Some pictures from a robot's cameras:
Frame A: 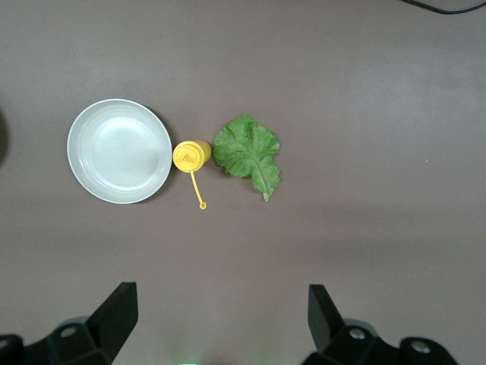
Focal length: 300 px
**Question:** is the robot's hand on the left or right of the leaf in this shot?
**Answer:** Left

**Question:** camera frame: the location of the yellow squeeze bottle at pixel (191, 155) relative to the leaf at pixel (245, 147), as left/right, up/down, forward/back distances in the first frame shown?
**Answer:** 79 mm left, then 28 mm down, then 141 mm back

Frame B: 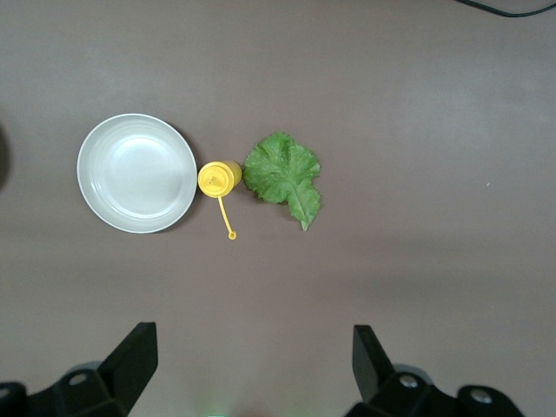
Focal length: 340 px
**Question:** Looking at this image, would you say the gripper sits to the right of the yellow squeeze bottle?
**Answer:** Yes

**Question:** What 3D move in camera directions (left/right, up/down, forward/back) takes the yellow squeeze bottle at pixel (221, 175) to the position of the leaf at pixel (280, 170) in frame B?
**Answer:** 77 mm right, then 24 mm up, then 141 mm forward

